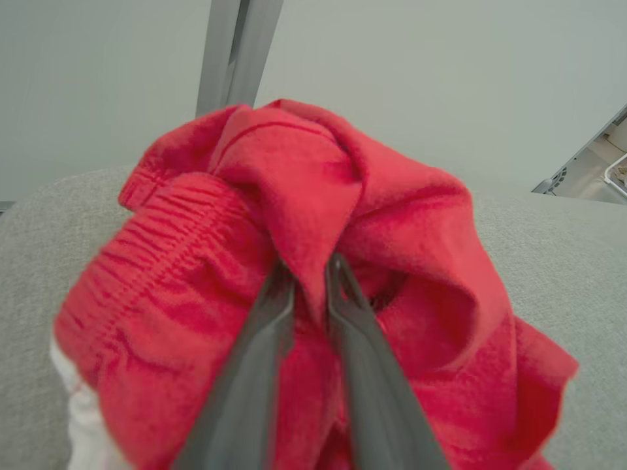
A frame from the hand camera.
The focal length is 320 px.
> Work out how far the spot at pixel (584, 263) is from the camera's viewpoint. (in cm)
29.5 centimetres.
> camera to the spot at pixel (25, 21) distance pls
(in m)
0.297 metres.
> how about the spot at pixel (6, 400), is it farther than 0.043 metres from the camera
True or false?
True.
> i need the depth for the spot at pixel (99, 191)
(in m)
0.179 metres.
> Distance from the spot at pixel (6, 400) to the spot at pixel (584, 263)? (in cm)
40.5 centimetres.
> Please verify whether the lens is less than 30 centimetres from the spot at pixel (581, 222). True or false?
False.
